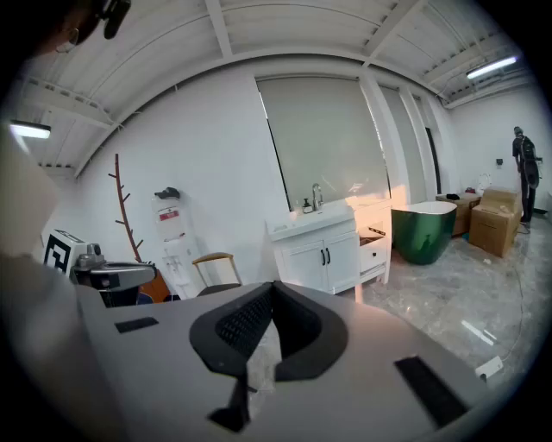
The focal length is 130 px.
What's the depth to the point at (264,130)? Answer in cm.
Answer:
Approximately 118.0 cm.
Range to the point at (227,152)? Answer in cm.
Answer:
119.1 cm or so.
Looking at this photo, what's the depth of the point at (358,289)? Answer in cm.
Answer:
I'd say 104.9 cm.
What's the distance from my viewpoint to the point at (262,169)? Answer in cm.
Answer:
123.0 cm from the camera.
Let me check the distance from the point at (227,152) to the point at (268,121). Answer in cm.
Answer:
~61.3 cm
which is deeper the point at (385,271) or the point at (350,173)
Answer:
The point at (350,173), by depth.
